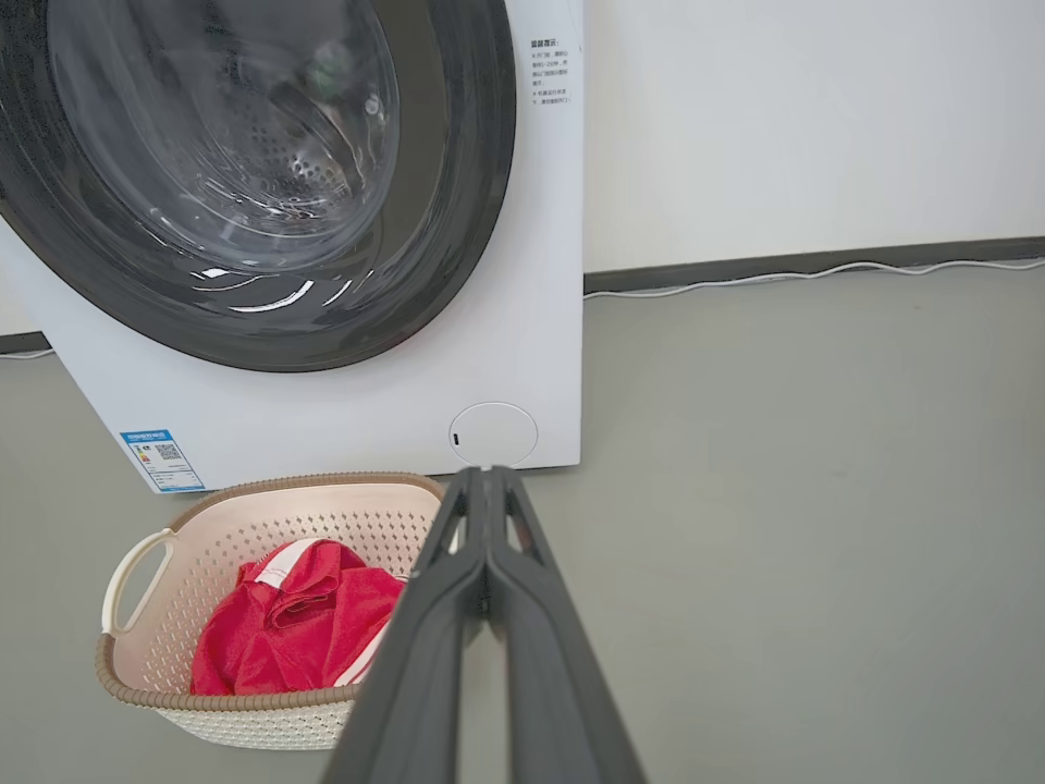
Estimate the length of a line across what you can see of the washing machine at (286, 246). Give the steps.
True size ≈ 54.6 cm
Opposite edges: (27, 246), (580, 246)
Size in pixels = 580 - 27 = 553 px
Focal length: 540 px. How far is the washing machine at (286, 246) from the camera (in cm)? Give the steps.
Depth = focal length * true size / size in pixels = 540 * 54.6 / 553 = 53.3 cm
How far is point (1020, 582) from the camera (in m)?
0.519
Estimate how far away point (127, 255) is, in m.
0.535
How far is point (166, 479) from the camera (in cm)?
76.0
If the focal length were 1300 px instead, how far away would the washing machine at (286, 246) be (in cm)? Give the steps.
Depth = focal length * true size / size in pixels = 1300 * 54.6 / 553 = 128.4 cm
